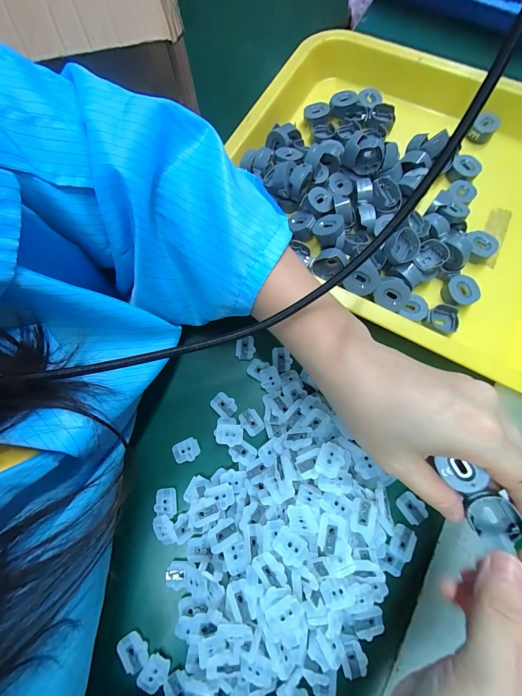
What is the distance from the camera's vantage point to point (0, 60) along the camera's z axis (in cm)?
14.0

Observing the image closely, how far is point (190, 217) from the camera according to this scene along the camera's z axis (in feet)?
0.618

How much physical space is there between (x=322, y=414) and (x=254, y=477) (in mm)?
71

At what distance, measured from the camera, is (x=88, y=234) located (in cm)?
17.0

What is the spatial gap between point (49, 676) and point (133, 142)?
0.930 ft

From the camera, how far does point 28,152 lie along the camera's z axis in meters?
0.139

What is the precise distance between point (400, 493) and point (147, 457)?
0.206 m

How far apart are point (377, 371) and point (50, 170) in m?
0.206

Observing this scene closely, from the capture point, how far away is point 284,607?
16.8cm

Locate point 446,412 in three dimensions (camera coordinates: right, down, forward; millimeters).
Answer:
(92, 32, 141)

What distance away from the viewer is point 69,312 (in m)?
0.163

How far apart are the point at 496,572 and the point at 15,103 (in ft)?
1.065

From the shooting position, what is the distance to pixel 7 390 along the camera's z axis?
5.44 inches

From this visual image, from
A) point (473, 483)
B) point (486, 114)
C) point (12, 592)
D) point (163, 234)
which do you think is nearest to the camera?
point (12, 592)

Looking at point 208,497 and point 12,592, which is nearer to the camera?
point 12,592

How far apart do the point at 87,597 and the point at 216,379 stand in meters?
0.161

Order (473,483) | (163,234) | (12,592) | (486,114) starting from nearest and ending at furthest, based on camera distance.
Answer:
1. (12,592)
2. (473,483)
3. (163,234)
4. (486,114)

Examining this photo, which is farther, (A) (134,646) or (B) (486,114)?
(B) (486,114)

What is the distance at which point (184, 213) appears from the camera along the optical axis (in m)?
0.188

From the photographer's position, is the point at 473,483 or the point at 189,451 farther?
the point at 189,451

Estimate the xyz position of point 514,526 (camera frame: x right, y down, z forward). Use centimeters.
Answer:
(14.3, 10.0, 16.0)

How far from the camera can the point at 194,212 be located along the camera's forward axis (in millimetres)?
187

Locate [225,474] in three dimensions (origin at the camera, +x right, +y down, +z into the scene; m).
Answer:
(-0.028, 0.099, 0.223)
